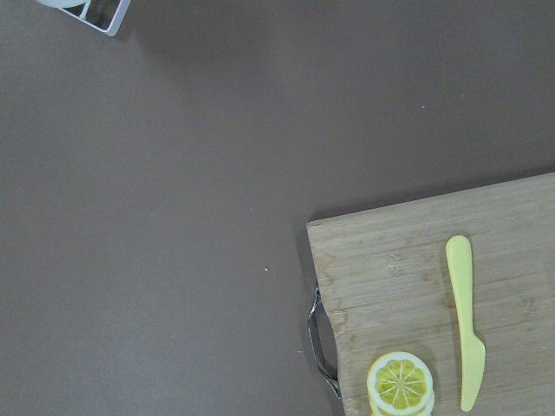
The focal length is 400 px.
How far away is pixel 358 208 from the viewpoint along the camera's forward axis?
1.225 ft

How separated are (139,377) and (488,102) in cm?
42.1

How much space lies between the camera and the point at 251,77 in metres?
0.357

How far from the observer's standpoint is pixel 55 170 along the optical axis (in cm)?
37.2

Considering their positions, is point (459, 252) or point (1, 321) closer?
point (459, 252)

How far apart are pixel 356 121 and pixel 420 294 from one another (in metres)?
0.167

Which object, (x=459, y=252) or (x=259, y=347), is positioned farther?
(x=259, y=347)

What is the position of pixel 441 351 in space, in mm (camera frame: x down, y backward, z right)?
(132, -376, 153)

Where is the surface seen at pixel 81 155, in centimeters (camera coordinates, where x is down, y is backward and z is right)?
(-5.0, -37.0, -18.0)

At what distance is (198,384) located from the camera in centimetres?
40.3

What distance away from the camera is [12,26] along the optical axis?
35.3cm

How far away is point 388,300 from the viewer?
14.55 inches

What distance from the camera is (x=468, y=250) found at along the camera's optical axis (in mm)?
356

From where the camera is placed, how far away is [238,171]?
370 millimetres

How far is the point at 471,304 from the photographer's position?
363mm

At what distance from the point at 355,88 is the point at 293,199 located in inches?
4.46

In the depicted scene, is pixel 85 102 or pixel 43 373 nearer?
pixel 85 102

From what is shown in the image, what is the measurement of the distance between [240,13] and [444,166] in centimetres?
22.6

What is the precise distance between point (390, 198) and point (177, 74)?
223mm

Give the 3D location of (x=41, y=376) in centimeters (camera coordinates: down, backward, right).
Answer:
(16.7, -40.4, -23.8)

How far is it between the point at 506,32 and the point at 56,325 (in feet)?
1.628
